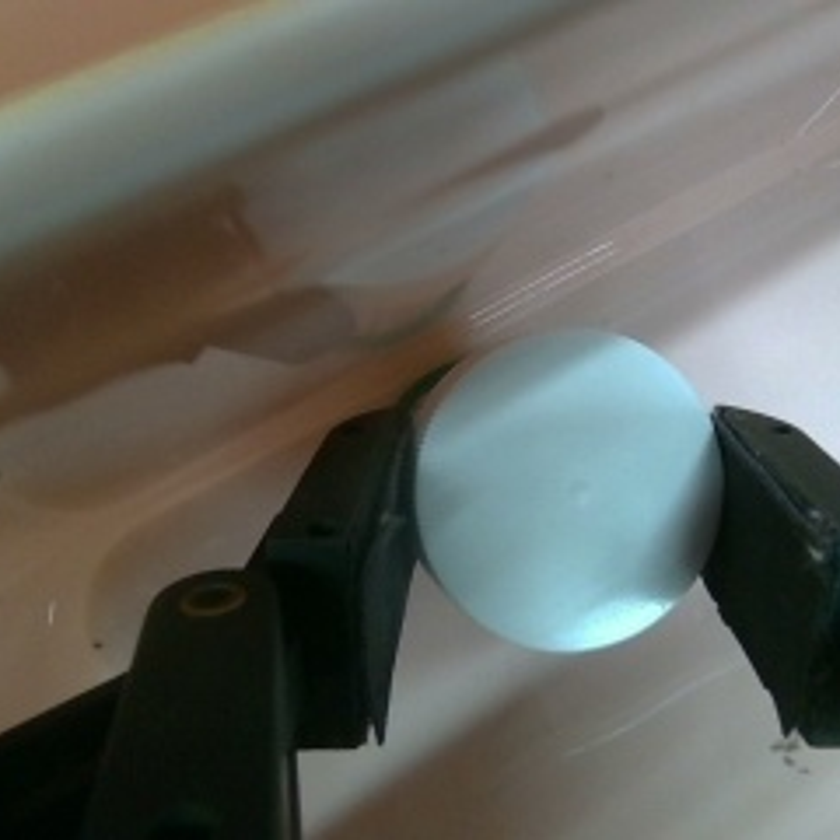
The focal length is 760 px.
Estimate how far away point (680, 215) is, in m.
0.152
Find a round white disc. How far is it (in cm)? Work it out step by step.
Location: (565, 467)
Edge pixels: (567, 334), (567, 649)
Apparent span = 649 - 334 = 315 px
Real span ~ 3.8 cm
Distance from the camera = focal length * real span / apparent span = 760 * 3.8 / 315 = 9.2 cm
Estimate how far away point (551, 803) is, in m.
0.148
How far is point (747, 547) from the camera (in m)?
0.089
